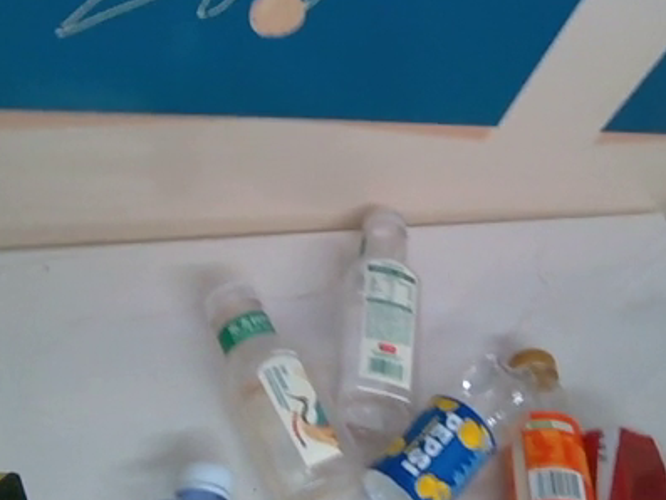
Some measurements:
Q: Q: distance between pixel (66, 265) and pixel (564, 133)?
(A) 31 centimetres
(B) 45 centimetres
A: (B) 45 centimetres
Q: Please identify which of pixel (309, 492) and pixel (66, 265) is nearest the camera.
(A) pixel (309, 492)
(B) pixel (66, 265)
A: (A) pixel (309, 492)
Q: what's the real distance pixel (309, 492) to pixel (170, 193)
(A) 25 centimetres
(B) 13 centimetres
A: (A) 25 centimetres
